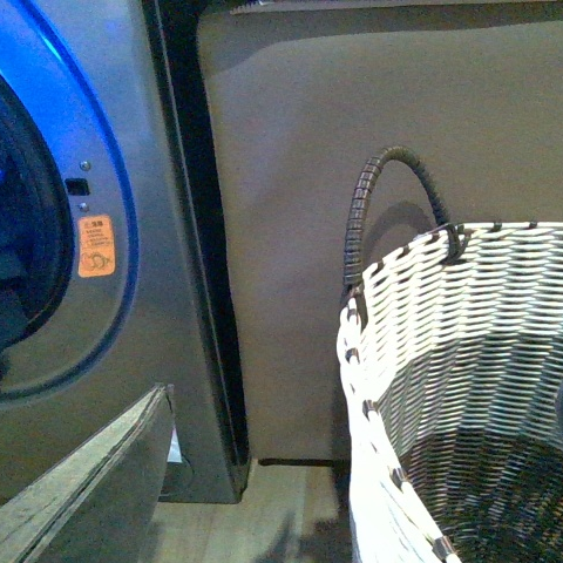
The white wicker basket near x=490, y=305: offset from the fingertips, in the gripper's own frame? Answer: 16.2 centimetres right / 17.3 centimetres down / 30.9 centimetres forward
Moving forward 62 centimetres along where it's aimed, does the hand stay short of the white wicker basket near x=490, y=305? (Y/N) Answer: N
